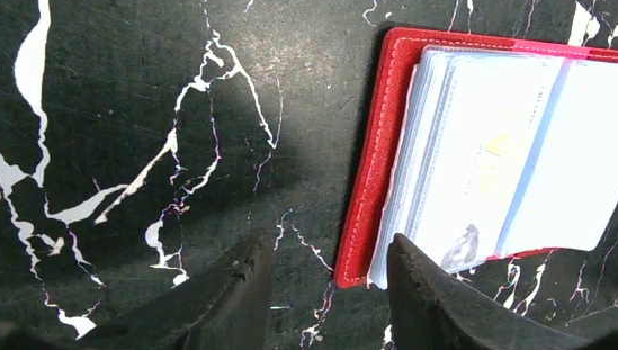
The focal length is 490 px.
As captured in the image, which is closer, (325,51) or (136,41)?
(136,41)

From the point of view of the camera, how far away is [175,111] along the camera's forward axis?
143 mm

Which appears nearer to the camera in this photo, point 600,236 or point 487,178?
point 487,178

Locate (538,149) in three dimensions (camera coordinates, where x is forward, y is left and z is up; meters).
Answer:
(0.198, -0.096, 0.011)

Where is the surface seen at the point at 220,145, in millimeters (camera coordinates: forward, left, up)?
(153, 27, 9)

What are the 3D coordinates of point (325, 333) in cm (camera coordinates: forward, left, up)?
(21.4, -0.8, -7.0)

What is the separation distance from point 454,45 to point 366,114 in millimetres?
39

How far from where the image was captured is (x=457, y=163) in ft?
0.580

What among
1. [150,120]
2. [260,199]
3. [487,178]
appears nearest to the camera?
[150,120]

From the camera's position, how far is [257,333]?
0.119 m

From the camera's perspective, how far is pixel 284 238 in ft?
0.590

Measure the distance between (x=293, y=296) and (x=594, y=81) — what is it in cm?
15.5

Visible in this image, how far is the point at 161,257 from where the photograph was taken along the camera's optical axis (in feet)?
0.535

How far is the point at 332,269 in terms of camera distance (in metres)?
0.198

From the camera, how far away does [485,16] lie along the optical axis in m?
0.171

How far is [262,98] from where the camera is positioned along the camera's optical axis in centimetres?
15.2

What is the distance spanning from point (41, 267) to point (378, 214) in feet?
0.374

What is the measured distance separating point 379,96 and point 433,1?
0.036m

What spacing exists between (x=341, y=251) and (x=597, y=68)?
0.131m

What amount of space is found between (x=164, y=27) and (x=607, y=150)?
200 mm

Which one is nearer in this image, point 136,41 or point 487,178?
point 136,41

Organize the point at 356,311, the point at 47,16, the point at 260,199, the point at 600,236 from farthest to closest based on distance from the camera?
the point at 600,236 > the point at 356,311 > the point at 260,199 > the point at 47,16

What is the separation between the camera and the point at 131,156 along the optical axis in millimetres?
144
